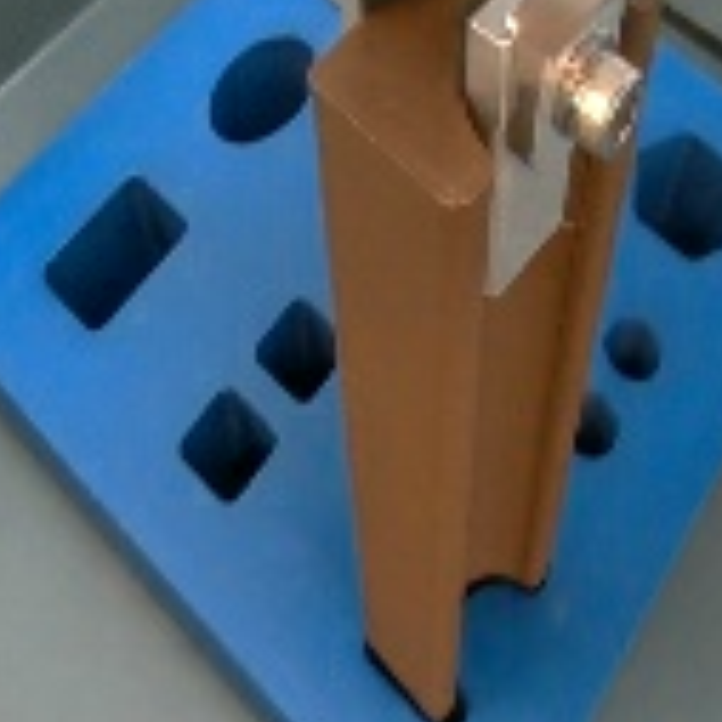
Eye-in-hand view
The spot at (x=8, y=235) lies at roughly 0.296 meters from the camera.
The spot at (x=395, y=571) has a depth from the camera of 0.192 meters.
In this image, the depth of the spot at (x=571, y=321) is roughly 0.168 meters.
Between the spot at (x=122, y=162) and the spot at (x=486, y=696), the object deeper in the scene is the spot at (x=122, y=162).
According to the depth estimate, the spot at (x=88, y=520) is 0.312 meters from the camera.
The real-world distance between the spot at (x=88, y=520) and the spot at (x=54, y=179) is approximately 0.088 meters.
